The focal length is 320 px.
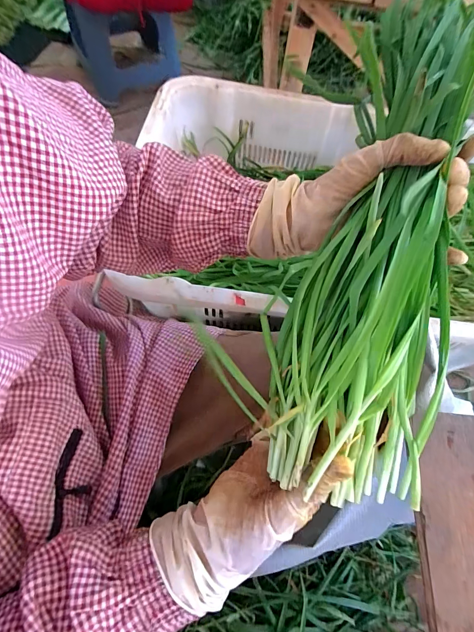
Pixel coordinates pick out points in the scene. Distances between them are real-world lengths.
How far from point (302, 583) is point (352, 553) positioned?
97mm

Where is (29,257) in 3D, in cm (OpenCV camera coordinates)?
(-12.8, -3.6, 21.0)

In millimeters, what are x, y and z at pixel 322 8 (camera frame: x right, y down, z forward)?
(167, -589, 622)

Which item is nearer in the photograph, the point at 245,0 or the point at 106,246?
the point at 106,246

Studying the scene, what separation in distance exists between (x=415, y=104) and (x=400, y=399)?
0.214m

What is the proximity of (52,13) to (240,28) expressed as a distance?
0.762 metres

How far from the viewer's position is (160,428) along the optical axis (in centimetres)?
34.9

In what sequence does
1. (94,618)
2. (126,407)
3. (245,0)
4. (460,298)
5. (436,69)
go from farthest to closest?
(245,0) → (460,298) → (126,407) → (436,69) → (94,618)

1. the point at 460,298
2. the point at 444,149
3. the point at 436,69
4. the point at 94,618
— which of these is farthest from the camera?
the point at 460,298

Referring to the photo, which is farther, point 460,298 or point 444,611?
point 460,298

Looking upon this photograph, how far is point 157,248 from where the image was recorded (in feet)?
1.167

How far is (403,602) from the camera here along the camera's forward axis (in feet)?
1.669

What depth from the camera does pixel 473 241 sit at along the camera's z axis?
559 mm

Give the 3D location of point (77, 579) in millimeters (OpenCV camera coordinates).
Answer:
(-98, 164, 204)

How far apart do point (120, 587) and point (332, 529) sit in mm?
201

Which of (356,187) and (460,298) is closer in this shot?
(356,187)

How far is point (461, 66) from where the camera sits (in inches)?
8.85

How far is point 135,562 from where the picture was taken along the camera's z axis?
0.703 ft

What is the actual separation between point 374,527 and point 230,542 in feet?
0.612

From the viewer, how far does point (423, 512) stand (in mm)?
237

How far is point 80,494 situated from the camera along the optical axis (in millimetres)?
293

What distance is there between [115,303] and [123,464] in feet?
0.805

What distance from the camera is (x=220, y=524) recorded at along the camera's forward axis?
0.698 feet
